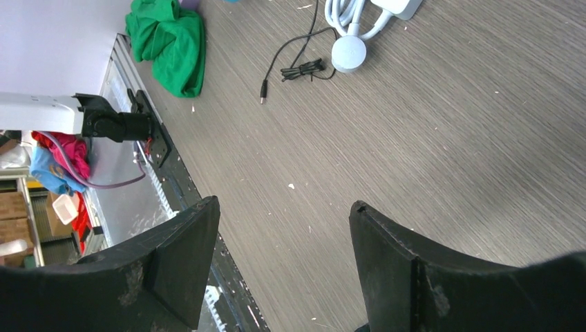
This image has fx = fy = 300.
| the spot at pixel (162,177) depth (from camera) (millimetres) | 661 |
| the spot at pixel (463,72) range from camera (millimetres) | 279 |
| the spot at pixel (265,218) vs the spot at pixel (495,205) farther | spot at pixel (265,218) |
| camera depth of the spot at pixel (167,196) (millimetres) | 652 |
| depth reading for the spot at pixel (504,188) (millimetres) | 263 |
